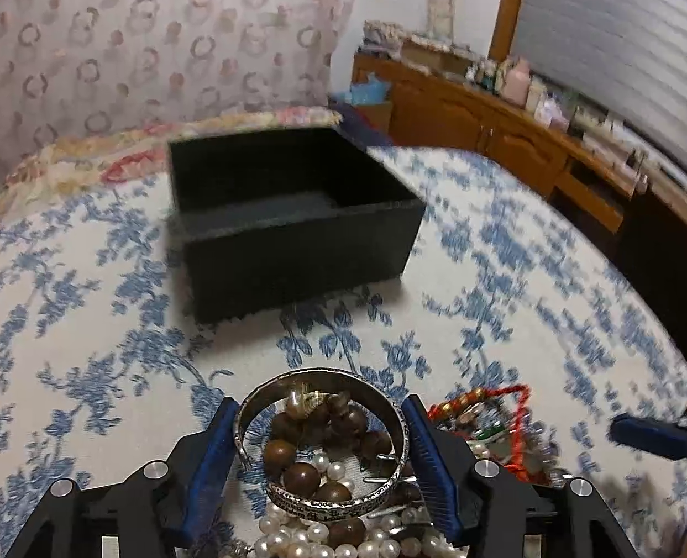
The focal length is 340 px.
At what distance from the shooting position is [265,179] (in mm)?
253

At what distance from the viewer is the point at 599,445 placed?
0.15 metres

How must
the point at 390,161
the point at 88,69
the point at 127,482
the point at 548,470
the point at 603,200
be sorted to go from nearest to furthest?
1. the point at 127,482
2. the point at 548,470
3. the point at 390,161
4. the point at 603,200
5. the point at 88,69

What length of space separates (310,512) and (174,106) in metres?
2.09

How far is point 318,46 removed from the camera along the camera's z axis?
174.0 centimetres

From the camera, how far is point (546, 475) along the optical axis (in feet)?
0.35

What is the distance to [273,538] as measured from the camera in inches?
3.41

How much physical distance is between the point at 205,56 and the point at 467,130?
4.714 ft

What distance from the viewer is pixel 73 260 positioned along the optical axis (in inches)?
7.33

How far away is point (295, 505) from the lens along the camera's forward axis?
84 millimetres

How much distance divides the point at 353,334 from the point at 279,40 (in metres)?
2.08

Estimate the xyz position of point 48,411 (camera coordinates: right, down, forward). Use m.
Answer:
(-0.146, 0.061, 0.111)

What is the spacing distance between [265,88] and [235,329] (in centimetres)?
206.8

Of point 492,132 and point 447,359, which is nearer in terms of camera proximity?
point 447,359

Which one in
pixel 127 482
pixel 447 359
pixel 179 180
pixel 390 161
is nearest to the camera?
pixel 127 482

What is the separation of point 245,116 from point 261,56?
2.638 feet

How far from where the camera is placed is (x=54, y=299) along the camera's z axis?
15.9 centimetres

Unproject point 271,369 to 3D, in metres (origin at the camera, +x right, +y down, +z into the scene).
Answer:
(-0.034, 0.043, 0.156)

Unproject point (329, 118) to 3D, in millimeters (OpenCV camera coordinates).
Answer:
(-47, -649, 1263)

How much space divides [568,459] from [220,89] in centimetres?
213.4

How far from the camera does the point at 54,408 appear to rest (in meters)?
0.11

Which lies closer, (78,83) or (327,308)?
(327,308)
